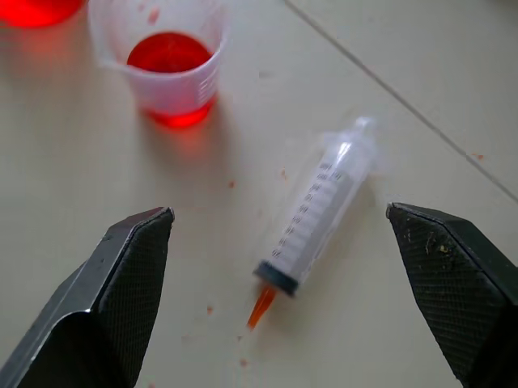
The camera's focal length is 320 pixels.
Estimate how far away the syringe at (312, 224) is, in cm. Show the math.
Real size ≈ 3.6 cm
Endpoints: (290, 212), (331, 235)
Size in pixels = √((331 − 290)² + (235 − 212)²) = 47 px
Distance = focal length × real size ÷ size in pixels = 320 × 3.6 ÷ 47 = 24.5 cm
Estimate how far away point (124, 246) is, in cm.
6.8
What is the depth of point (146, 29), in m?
0.224
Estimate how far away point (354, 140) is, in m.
0.281
